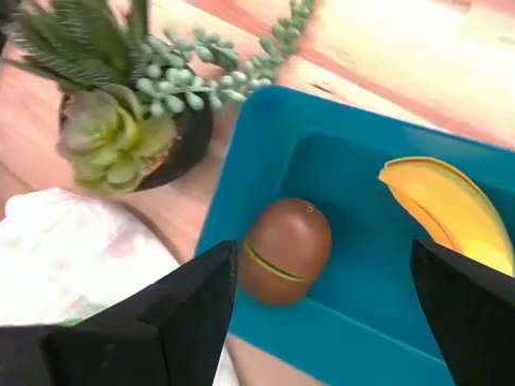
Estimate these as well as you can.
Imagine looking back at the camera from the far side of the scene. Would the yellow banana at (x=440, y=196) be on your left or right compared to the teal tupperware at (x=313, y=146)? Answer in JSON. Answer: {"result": "left"}
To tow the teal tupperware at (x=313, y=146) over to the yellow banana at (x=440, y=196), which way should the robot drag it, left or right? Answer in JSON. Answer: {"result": "right"}
